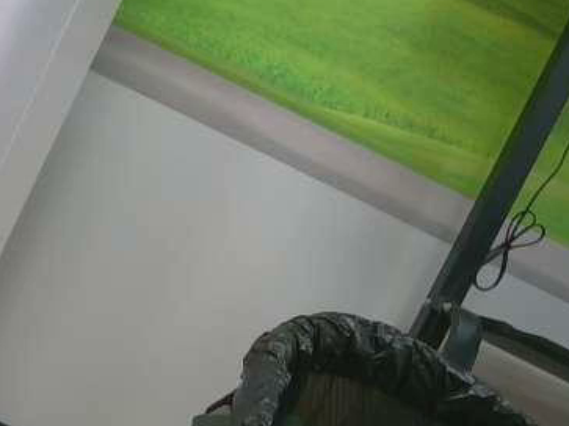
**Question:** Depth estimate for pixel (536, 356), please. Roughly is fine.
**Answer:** 87 cm

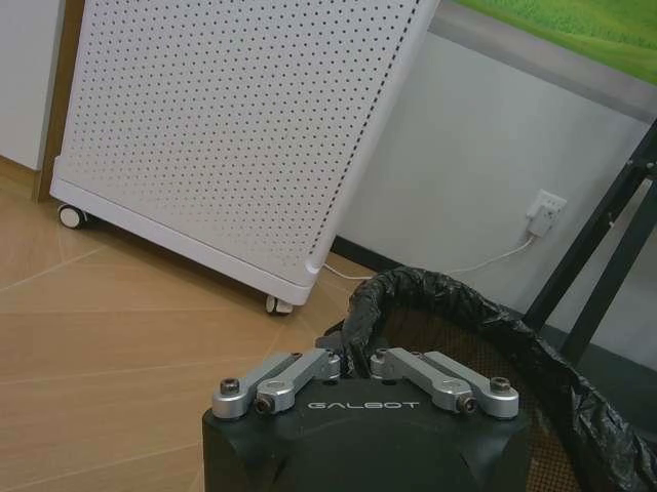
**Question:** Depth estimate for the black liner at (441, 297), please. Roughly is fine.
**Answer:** 28 cm

